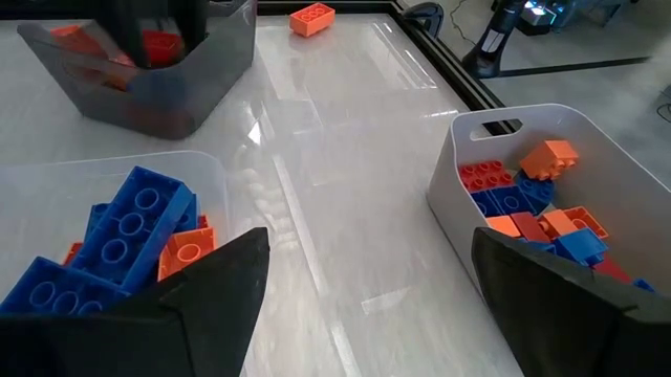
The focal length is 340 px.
> After a top-bottom mirror of this image, would the part of the white plastic tray at x=609, y=184 sit in the right or left half? Return JSON.
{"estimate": "right"}
> Is the red block at x=529, y=228 farther from the left or right edge of the photo? Return JSON.
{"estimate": "left"}
> Tap the orange block at x=553, y=156 on its side farthest from the blue block at x=117, y=256. Does it scoot left or right as the camera sees it? Return JSON.
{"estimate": "left"}
> If I put my fingers on the left side of the blue block at x=117, y=256, from the camera's view, are they between the blue block at x=117, y=256 and the orange block at x=553, y=156? Return JSON.
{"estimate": "no"}
